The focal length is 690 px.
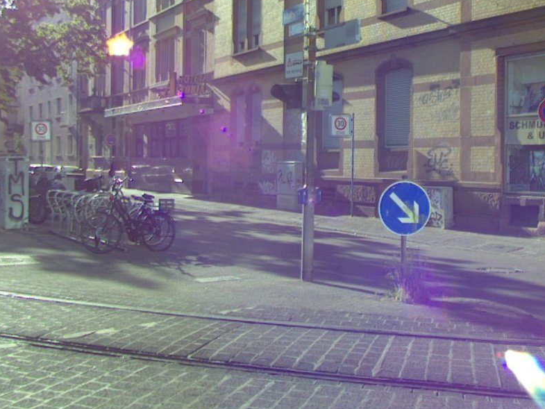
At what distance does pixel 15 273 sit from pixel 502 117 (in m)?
11.3

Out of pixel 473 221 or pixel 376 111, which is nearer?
pixel 473 221

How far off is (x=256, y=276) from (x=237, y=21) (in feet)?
61.8

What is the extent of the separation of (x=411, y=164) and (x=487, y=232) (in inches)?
130

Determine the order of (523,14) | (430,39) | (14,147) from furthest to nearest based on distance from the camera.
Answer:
(14,147), (430,39), (523,14)

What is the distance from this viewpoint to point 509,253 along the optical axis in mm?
14016

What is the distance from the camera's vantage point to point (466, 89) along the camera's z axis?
16969 mm

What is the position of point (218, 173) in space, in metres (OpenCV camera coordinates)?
(-2.28, -1.25, 28.70)

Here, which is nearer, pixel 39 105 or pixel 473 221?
pixel 473 221

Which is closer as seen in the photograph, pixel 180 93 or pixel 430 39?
pixel 430 39

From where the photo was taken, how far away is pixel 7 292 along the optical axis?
8529 millimetres

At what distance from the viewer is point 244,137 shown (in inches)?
1062

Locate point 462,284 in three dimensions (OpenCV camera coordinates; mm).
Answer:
(2617, 1047, 9613)

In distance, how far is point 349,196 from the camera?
69.6ft

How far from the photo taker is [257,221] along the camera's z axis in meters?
21.6

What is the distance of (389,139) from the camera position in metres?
20.0

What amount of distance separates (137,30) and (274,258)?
2744cm

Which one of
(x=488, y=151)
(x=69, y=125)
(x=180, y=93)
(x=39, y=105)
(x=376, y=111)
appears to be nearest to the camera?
(x=488, y=151)

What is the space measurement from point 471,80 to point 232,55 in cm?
1272

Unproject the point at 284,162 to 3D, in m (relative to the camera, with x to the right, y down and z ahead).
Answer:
(0.42, -1.39, 23.63)

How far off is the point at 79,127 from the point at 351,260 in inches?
1503

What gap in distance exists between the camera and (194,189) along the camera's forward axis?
103ft

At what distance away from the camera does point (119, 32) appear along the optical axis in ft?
131
